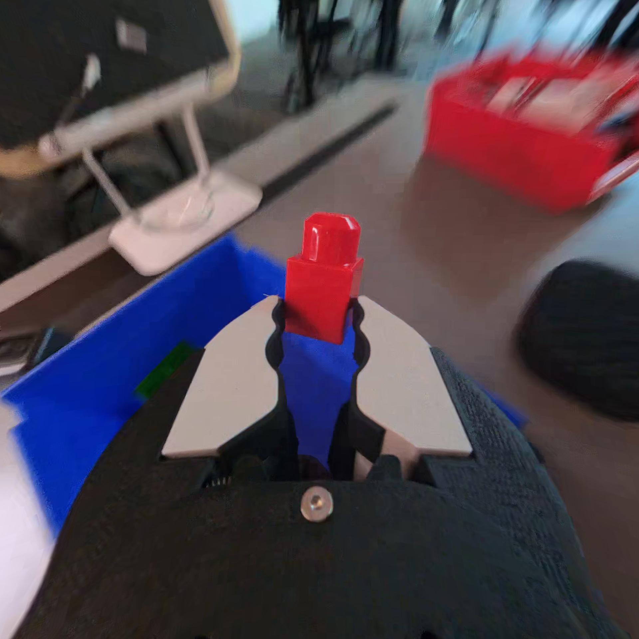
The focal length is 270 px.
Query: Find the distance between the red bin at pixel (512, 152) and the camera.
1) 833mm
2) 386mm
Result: 2
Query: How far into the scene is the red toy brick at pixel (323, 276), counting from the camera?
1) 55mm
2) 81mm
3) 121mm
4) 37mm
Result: 3
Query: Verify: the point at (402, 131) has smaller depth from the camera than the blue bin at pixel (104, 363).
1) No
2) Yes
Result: 1
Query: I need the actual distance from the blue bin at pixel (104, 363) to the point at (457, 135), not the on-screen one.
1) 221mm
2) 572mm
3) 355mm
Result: 2
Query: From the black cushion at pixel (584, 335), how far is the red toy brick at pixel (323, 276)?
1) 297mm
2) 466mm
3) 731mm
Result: 1
